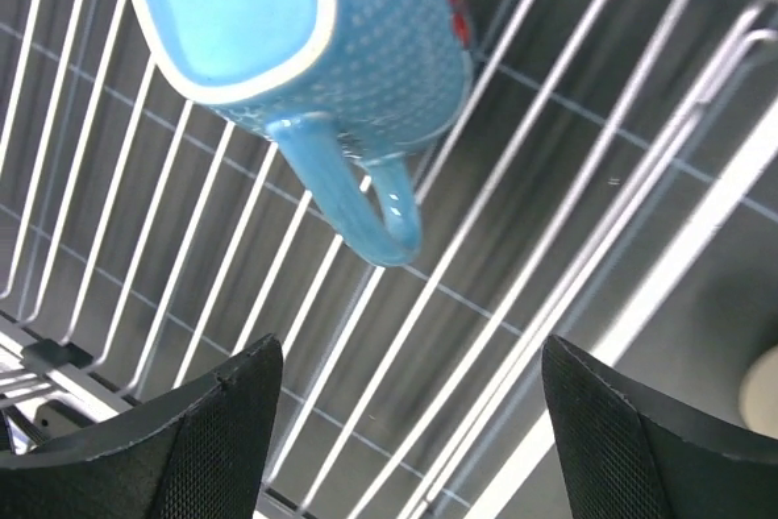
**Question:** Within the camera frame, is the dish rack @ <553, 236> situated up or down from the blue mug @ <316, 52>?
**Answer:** down

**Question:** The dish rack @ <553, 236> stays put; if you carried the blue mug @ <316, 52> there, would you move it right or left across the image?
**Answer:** right

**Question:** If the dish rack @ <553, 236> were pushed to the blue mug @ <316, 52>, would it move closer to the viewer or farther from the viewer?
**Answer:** closer

